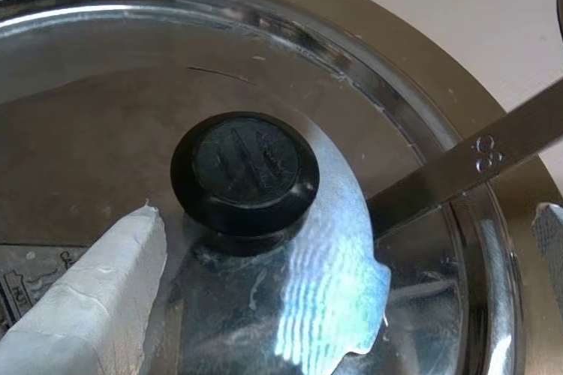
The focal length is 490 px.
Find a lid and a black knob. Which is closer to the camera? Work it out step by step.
Lid: pixel (35, 84), depth ≈ 18.3 cm
Black knob: pixel (242, 161), depth ≈ 15.3 cm
Comparison: 15.3 < 18.3
Closer to the camera: black knob
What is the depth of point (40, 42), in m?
0.191
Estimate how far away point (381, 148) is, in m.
0.197
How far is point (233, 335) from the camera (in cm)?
15.0
